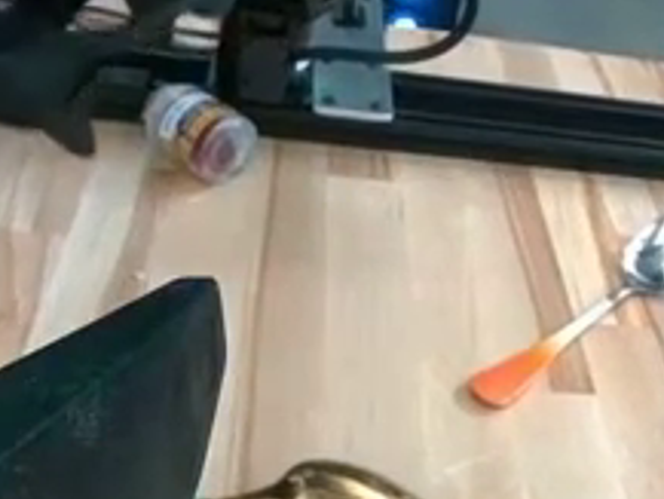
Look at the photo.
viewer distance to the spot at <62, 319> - 490 millimeters
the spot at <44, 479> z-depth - 78 millimeters
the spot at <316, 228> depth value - 568 millimeters
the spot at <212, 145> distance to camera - 570 millimeters
